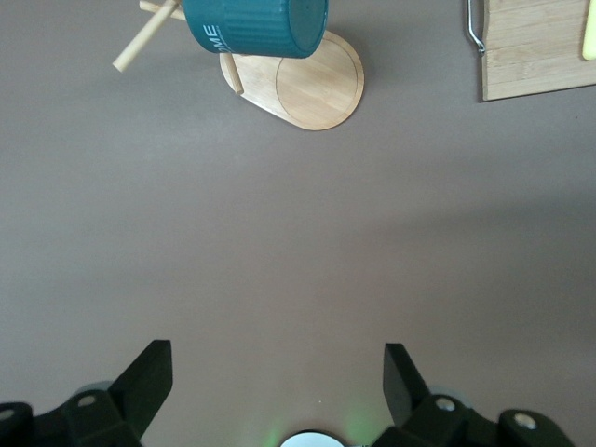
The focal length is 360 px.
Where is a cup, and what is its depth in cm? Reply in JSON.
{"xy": [256, 27], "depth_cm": 28.0}
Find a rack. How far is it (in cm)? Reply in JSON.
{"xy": [317, 87], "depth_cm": 52.5}
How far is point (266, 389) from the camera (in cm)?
66.9
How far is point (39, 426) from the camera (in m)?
0.10
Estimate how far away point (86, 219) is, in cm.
62.0
